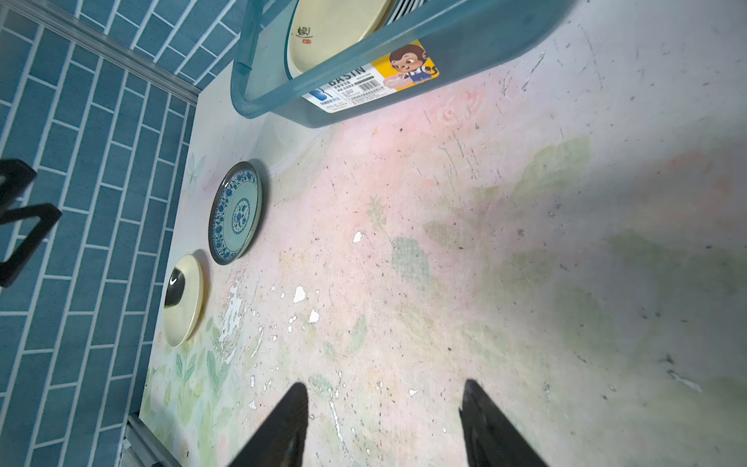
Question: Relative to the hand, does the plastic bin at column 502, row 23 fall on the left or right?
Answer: right

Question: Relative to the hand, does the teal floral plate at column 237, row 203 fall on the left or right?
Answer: left

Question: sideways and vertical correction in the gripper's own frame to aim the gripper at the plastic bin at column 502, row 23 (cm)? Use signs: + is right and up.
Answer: [7.9, 12.9]

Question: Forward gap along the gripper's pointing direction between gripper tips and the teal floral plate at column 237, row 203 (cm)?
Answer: 34.5

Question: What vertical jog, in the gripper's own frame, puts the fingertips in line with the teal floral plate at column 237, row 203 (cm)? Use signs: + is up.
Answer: -5.2

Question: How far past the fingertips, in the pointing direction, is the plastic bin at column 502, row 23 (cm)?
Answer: 14.8

